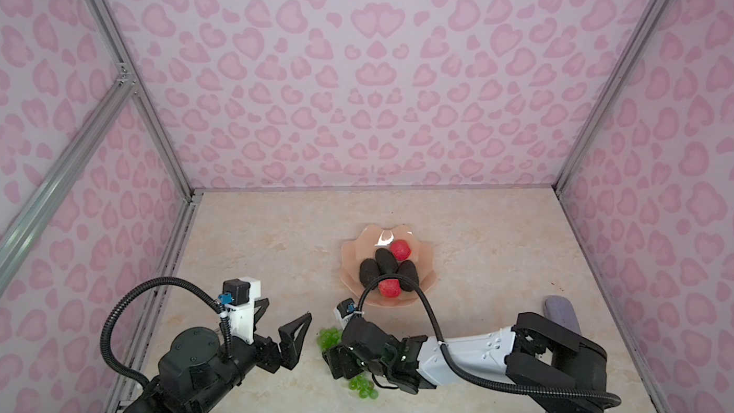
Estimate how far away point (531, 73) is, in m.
0.981
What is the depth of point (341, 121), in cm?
108.8
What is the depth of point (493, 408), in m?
0.823
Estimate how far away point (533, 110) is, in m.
1.061
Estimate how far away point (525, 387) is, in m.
0.475
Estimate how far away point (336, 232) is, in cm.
112.8
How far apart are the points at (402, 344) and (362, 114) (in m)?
0.636
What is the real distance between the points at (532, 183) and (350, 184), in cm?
58.9
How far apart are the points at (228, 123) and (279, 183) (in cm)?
25.1
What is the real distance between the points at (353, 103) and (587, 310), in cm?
79.6
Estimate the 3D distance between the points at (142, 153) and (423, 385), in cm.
90.9
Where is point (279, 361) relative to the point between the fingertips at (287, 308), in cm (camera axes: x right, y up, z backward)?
-0.1, -6.3, 7.4
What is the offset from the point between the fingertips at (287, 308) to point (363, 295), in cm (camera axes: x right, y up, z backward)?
13.1, 0.1, -12.0
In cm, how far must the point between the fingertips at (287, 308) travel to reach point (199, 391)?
20.4
